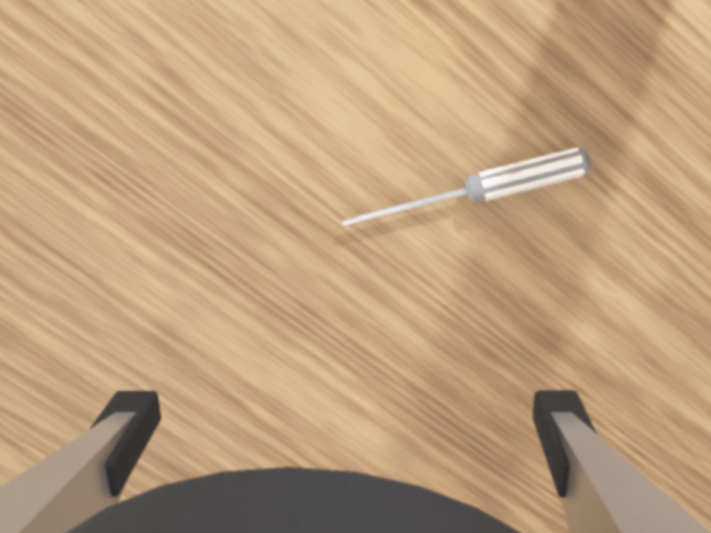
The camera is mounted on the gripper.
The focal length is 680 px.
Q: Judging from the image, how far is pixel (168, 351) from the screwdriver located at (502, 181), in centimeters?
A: 24.7 centimeters.
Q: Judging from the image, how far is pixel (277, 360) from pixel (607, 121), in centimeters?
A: 25.7 centimeters.
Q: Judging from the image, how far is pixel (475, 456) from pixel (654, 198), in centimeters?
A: 21.0 centimeters.
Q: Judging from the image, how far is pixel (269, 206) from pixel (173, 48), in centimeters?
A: 10.6 centimeters.
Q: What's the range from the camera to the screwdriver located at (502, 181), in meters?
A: 0.389 meters.
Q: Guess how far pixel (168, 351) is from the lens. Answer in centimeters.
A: 46.3 centimeters.
